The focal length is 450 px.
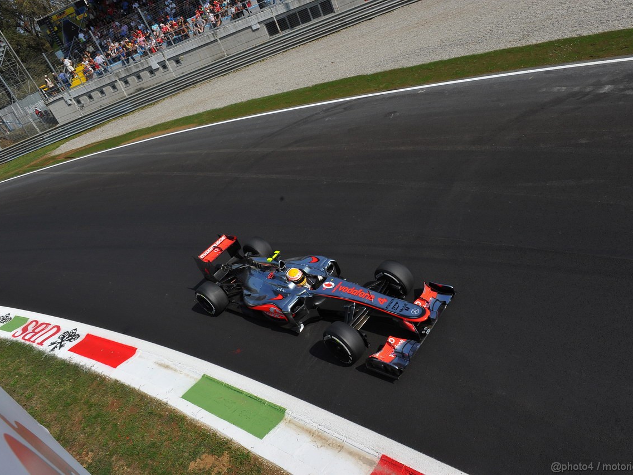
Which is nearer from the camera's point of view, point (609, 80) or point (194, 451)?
point (194, 451)

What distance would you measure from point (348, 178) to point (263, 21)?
62.2ft

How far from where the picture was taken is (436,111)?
1265 cm

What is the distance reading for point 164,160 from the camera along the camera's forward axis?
17339 millimetres

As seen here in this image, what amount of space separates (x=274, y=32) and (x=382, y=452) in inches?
1020

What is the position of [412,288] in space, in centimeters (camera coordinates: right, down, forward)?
(159, 84, 740)

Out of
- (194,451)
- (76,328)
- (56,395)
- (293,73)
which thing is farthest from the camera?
(293,73)

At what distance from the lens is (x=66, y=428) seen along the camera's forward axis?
282 inches

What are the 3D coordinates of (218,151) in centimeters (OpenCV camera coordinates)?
(-347, -306, 1611)

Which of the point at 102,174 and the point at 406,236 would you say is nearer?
the point at 406,236

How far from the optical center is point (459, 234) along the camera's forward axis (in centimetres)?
828

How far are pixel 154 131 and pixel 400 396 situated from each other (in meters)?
19.6

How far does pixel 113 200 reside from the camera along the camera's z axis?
1522cm

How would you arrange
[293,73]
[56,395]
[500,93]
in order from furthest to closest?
[293,73], [500,93], [56,395]

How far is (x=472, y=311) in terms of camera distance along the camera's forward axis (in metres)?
6.82

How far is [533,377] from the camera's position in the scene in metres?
5.63

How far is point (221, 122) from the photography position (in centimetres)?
1908

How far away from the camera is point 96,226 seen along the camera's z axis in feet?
45.6

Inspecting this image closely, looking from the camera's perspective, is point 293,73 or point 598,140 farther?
point 293,73

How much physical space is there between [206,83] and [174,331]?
21.2 m

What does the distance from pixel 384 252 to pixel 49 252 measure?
10.3 m

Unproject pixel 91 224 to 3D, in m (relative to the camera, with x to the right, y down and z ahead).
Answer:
(-6.96, -0.39, 14.14)

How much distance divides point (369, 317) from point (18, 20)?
5080cm
